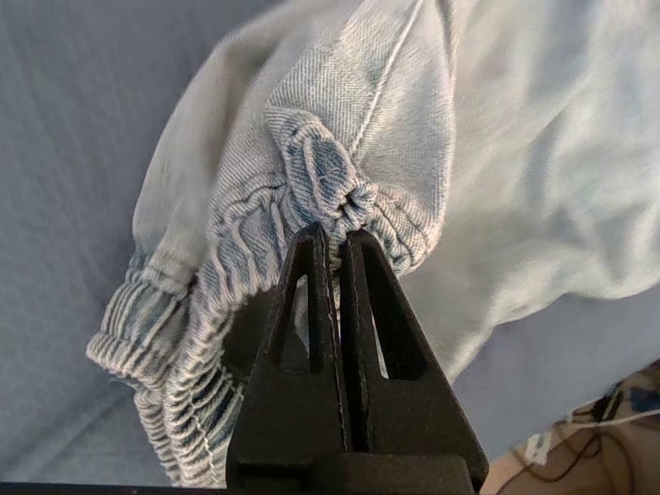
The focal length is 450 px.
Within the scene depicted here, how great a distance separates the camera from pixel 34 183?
19.0 cm

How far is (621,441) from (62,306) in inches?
52.44

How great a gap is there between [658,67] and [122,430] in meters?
0.432

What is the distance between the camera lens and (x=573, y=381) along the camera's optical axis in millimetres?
365

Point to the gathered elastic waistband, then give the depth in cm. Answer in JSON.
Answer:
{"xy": [333, 192], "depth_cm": 12.6}

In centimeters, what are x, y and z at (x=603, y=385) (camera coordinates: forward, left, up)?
(38.3, -22.5, -11.4)

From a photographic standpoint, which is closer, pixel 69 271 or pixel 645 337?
pixel 69 271

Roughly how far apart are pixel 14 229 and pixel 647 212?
1.249 feet

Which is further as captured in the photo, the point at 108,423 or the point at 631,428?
the point at 631,428

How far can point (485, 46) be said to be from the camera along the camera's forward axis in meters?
0.269

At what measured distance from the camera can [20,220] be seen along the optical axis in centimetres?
18.6

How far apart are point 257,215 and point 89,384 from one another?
0.123 m

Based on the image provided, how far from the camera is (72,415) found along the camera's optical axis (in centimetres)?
18.6

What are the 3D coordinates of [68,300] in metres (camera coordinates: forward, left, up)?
(0.191, 0.118, -0.024)

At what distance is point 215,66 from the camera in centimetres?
18.2

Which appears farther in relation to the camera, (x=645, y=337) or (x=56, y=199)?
(x=645, y=337)

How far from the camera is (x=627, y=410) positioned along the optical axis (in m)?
1.135

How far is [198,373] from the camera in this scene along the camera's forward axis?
0.498 feet
